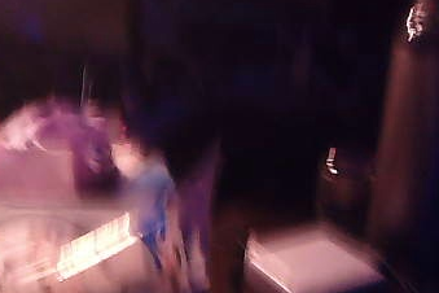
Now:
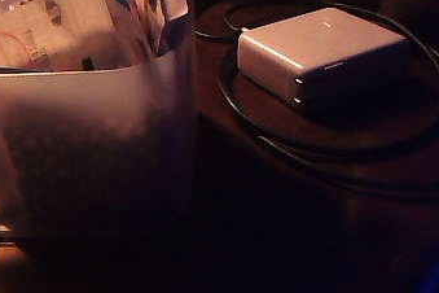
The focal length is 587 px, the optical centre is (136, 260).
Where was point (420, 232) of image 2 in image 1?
out of view
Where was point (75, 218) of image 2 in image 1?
out of view
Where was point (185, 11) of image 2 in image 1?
[202, 278]
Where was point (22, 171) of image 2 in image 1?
out of view
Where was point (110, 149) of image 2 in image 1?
out of view
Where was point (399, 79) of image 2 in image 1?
out of view
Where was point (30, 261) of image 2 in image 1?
out of view
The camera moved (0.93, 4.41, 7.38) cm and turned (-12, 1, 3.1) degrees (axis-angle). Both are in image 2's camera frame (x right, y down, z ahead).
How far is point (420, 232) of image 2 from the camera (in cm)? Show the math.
Same point in image 1: out of view, so can't triangulate
Depth ≈ 27.4 cm
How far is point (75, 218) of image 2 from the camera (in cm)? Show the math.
Same point in image 1: out of view, so can't triangulate
Depth ≈ 28.3 cm
